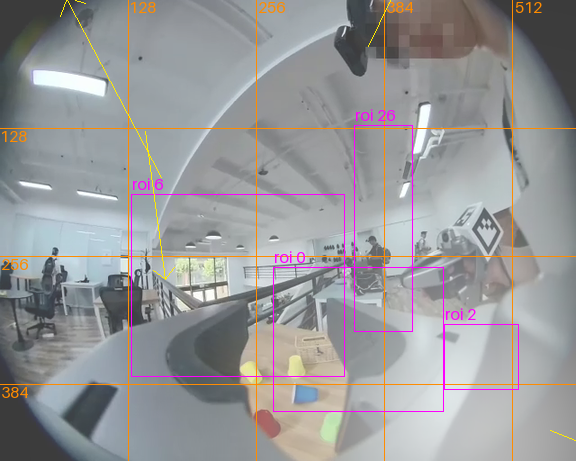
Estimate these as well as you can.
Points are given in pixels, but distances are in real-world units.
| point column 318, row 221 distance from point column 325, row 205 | 0.85 m. |
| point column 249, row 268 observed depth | 7.49 m. |
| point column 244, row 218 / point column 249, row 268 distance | 2.86 m. |
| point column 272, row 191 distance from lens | 4.62 m. |
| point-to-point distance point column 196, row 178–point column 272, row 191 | 3.49 m. |
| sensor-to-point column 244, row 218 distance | 6.61 m. |
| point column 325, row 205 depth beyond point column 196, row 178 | 5.05 m. |
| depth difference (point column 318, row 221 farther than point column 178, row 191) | 4.97 m. |
